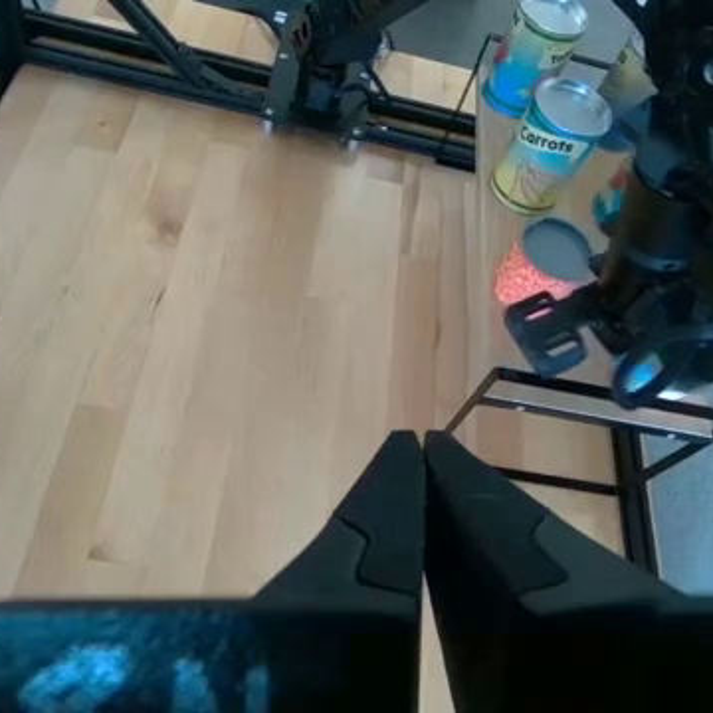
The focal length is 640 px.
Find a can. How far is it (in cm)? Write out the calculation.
Pixel: (541, 30)
Opposite edges: (504, 39), (559, 67)
Span in pixels = √((559 − 504)² + (67 − 39)²) = 62 px
Actual span ≈ 5.9 cm
Depth = focal length × actual span ÷ span in pixels = 640 × 5.9 ÷ 62 = 60.9 cm
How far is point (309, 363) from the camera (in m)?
0.639
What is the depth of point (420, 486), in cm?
8.1
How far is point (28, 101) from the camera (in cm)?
73.3
